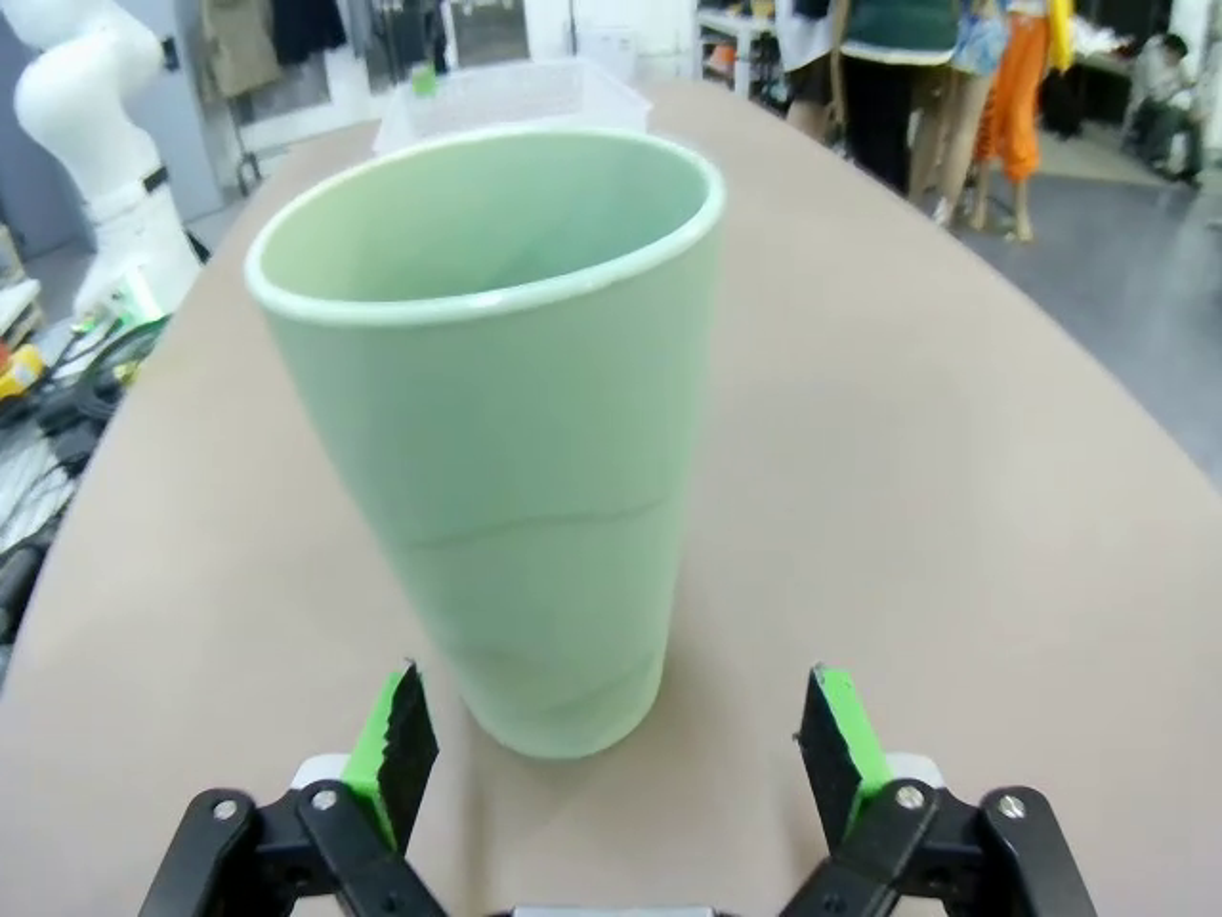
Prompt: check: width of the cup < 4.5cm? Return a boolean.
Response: false

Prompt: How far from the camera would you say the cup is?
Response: 10.2cm

